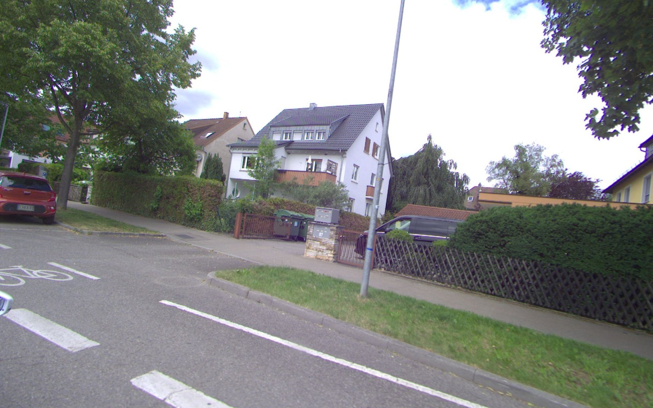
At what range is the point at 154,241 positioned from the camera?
1056 centimetres

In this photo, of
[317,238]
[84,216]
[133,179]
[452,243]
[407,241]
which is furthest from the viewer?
[133,179]

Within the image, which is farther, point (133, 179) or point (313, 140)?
point (313, 140)

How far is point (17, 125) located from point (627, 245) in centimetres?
3712

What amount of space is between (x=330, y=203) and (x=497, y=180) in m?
19.7

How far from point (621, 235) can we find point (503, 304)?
2.53 m

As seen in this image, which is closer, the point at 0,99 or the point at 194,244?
the point at 194,244

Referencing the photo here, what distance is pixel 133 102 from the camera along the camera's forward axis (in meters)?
13.3

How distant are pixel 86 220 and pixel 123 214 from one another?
4.57 meters

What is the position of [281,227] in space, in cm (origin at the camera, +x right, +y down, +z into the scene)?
(-224, 66, 1621)

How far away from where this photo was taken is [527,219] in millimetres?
7567

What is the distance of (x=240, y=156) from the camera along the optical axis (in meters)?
30.3

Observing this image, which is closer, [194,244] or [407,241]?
[407,241]

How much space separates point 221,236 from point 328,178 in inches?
556

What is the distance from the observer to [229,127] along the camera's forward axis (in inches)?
1534

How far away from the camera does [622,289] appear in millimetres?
6450

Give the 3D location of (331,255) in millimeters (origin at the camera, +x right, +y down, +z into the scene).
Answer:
(111, 1248, 10196)

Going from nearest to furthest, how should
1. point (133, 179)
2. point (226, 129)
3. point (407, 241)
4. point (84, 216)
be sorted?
1. point (407, 241)
2. point (84, 216)
3. point (133, 179)
4. point (226, 129)

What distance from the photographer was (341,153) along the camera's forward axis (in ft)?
87.7

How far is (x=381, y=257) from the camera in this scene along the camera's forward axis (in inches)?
368

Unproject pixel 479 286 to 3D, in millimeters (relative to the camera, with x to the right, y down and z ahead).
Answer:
(3605, 1678, 8007)

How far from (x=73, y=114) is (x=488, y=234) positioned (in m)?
18.0

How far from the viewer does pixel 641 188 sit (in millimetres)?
19332
